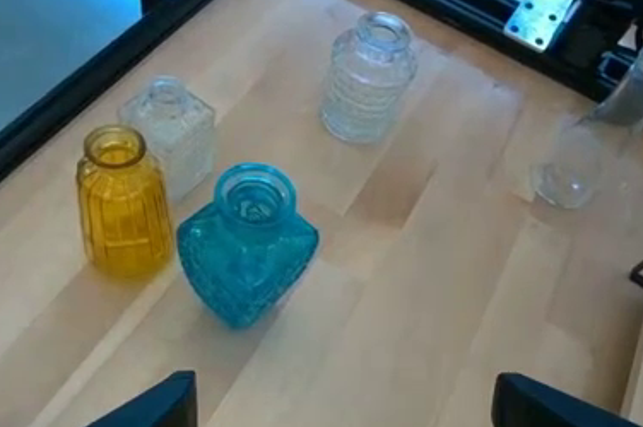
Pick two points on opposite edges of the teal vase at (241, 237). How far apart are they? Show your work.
Physical size ~ 7.6 cm
Endpoints: (205, 205), (293, 283)
Size in the image = sqrt((293 - 205)**2 + (283 - 205)**2) = 118 px
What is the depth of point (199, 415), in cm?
37.7
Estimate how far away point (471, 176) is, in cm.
52.7
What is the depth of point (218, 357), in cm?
39.8
